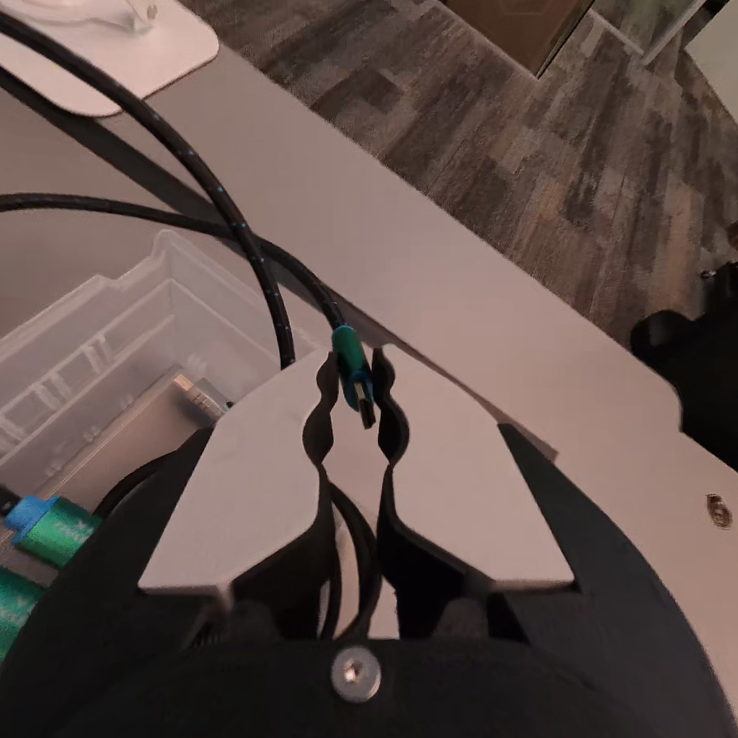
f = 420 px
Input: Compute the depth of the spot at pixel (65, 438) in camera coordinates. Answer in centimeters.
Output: Roughly 20.5 centimeters from the viewpoint.
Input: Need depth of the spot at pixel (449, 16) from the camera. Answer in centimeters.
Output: Around 216.4 centimeters.
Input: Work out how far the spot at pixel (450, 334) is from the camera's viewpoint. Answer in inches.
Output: The depth is 14.1 inches.
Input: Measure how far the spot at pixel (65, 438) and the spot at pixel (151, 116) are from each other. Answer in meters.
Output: Estimated: 0.157 meters.
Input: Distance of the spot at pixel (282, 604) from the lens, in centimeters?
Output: 7.1 centimeters, roughly.
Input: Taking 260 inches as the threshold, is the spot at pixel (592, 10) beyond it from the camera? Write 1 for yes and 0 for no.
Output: 0
